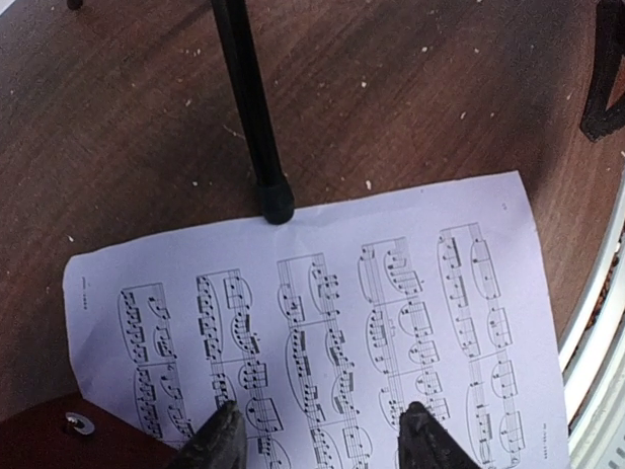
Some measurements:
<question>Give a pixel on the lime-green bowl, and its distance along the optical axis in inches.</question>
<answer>I can't find the lime-green bowl in this picture.</answer>
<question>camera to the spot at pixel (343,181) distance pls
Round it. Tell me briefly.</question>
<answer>The camera is 8 inches from the spot at pixel (343,181).</answer>
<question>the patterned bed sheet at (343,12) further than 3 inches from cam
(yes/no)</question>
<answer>I can't answer that: there isn't a patterned bed sheet in the photo.</answer>
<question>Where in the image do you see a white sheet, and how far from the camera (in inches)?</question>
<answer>(320,314), 7 inches</answer>
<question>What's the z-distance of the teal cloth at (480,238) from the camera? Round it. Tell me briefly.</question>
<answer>I don't see any teal cloth in this image.</answer>
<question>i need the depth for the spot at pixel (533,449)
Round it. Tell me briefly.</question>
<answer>About 6 inches from the camera.</answer>
